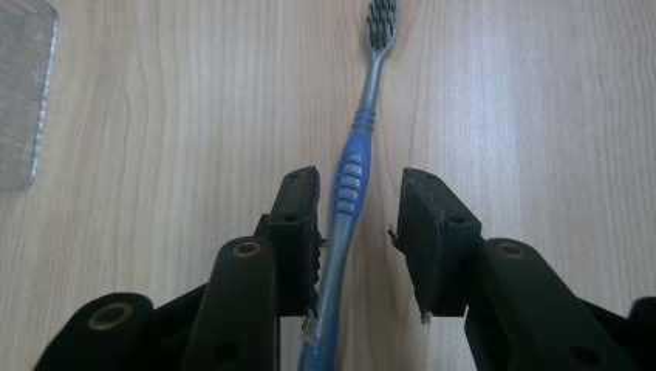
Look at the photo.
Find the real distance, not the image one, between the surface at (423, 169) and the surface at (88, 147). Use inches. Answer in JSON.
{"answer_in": 6.2}
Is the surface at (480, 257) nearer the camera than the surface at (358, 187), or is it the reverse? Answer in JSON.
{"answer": "surface at (480, 257)"}
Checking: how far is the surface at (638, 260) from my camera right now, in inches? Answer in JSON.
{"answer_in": 4.8}
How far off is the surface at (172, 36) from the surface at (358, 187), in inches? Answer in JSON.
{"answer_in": 4.8}
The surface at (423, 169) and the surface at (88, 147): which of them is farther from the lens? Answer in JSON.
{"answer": "surface at (88, 147)"}
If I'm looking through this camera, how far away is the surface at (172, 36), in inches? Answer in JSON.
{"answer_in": 6.5}
